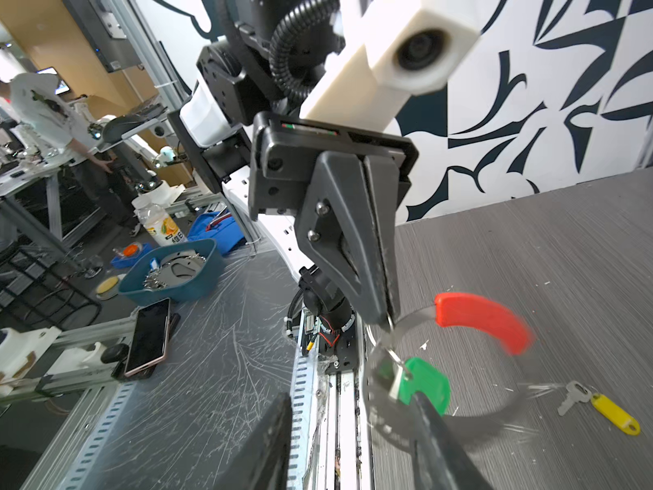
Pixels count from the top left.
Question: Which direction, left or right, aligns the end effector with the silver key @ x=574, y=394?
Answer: Right!

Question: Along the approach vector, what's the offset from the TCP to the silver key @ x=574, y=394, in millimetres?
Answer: Looks like 176 mm.

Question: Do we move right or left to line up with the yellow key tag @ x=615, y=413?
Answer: From what I can see, right.

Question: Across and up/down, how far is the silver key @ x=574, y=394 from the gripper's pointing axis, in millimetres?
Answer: Go 297 mm right and 237 mm down.

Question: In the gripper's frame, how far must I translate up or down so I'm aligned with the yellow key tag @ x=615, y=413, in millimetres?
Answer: Go 232 mm down.

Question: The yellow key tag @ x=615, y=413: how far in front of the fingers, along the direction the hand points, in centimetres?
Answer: Something like 14.9 cm.

